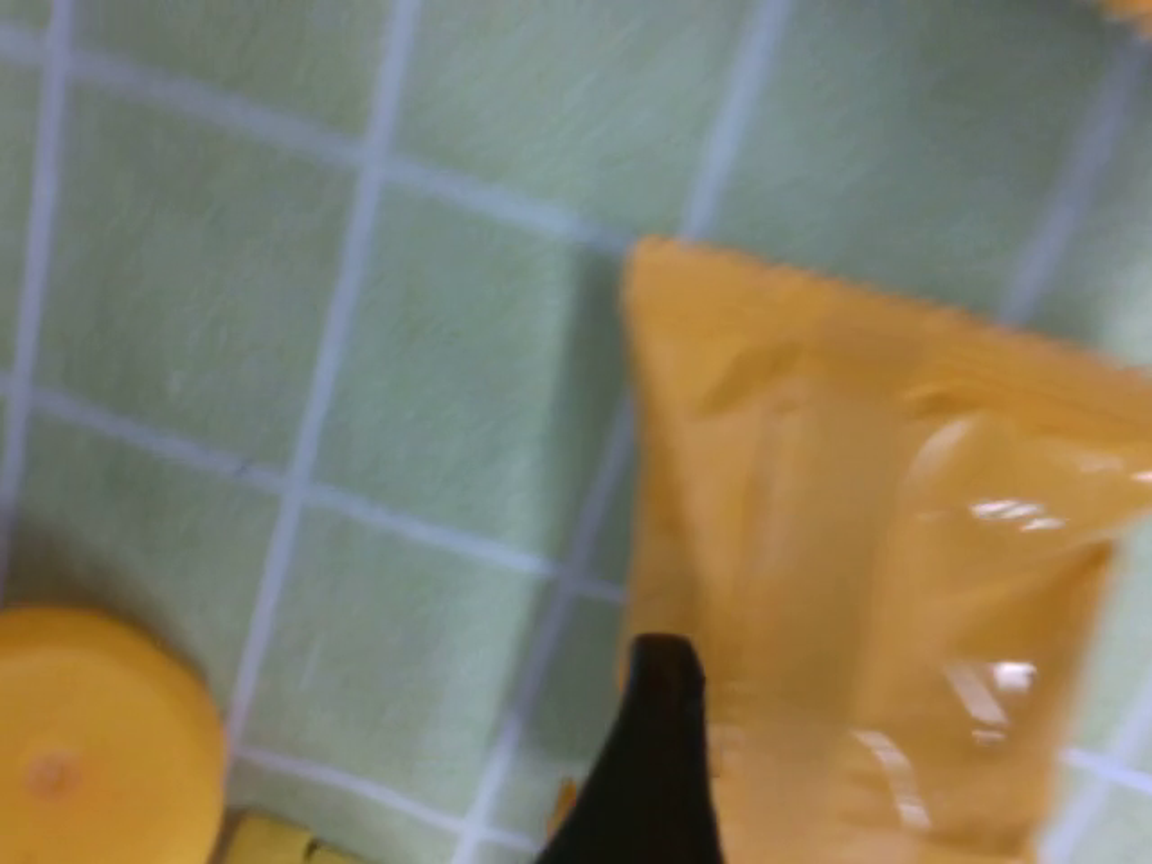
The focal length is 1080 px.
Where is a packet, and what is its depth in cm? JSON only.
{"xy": [882, 542], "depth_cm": 14.6}
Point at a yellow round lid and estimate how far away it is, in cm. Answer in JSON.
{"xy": [90, 747], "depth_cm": 14.6}
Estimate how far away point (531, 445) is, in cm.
15.8
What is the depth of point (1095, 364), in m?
0.137
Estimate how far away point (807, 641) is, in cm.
15.2
